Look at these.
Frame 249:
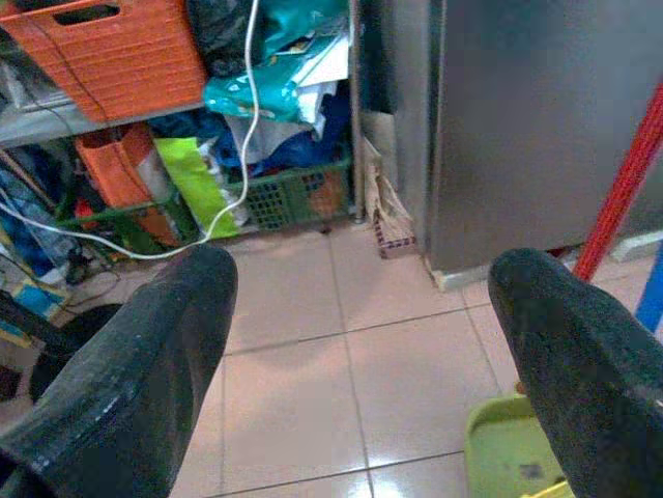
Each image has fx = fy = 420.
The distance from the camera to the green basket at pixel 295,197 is 102.0 centimeters.
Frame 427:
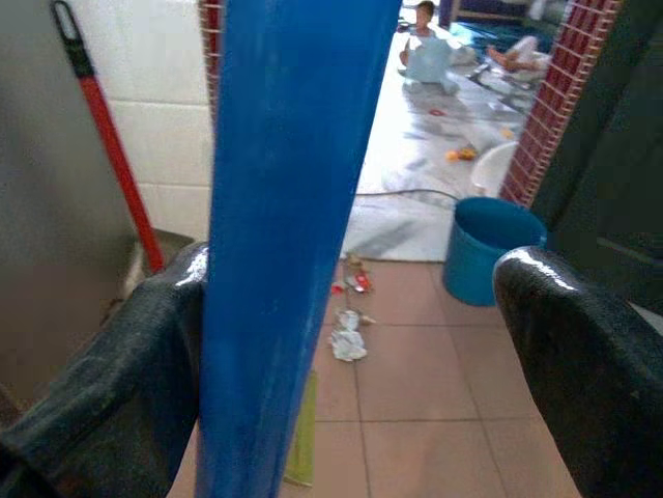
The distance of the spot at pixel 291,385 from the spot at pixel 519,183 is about 139.3 centimeters.
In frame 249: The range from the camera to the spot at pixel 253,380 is 94.6 centimeters.
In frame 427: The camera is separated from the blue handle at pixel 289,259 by 6.6 centimeters.
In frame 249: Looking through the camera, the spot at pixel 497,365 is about 87.9 centimeters away.
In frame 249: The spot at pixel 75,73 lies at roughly 72.1 centimeters from the camera.
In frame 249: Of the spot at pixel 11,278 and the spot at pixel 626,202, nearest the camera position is the spot at pixel 626,202.
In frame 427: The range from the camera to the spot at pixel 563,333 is 7.4 centimeters.
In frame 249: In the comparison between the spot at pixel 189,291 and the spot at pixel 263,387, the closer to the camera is the spot at pixel 189,291.
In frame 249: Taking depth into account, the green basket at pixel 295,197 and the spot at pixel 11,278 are 77.4 centimeters apart.
